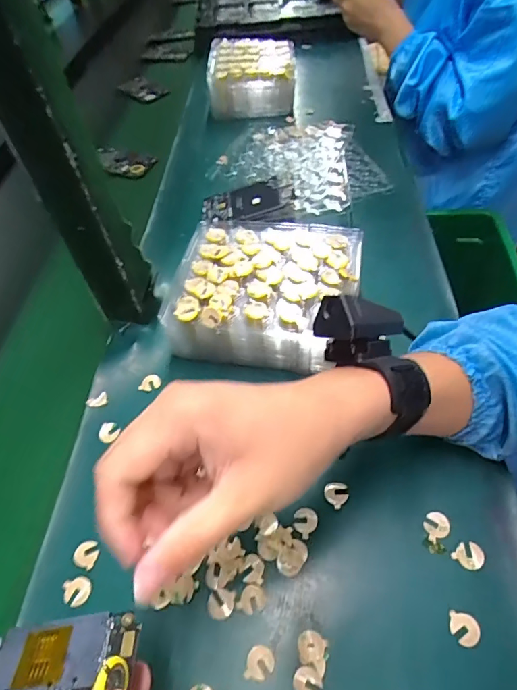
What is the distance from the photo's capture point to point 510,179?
0.756m

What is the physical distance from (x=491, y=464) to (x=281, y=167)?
46.6 cm

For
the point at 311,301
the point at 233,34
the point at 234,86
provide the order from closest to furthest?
the point at 311,301, the point at 234,86, the point at 233,34

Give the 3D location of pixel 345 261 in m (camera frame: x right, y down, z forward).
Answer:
(0.082, -0.079, 0.408)

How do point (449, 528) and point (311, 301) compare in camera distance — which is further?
point (311, 301)

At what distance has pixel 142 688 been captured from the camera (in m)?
0.218

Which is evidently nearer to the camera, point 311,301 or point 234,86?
point 311,301

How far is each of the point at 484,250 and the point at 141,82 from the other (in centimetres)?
77.6

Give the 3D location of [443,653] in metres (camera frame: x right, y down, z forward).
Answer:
(0.115, 0.192, 0.270)

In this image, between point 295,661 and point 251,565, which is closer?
point 295,661

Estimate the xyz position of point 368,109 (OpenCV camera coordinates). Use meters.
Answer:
(0.188, -0.400, 0.737)

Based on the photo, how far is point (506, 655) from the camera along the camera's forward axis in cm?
26.6

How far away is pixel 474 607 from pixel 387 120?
27.20 inches

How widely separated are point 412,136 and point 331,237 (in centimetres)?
40.2

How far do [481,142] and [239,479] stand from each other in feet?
2.345

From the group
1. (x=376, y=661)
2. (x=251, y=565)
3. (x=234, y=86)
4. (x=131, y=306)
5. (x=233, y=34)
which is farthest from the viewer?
(x=233, y=34)

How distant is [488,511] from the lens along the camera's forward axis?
31.8cm

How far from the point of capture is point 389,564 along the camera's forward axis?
0.305 m

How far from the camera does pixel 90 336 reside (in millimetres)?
461

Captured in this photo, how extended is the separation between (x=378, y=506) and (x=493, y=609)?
0.092 meters

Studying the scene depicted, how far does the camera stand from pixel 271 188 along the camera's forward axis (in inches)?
22.20

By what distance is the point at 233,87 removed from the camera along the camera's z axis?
714 mm

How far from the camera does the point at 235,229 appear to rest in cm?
45.9
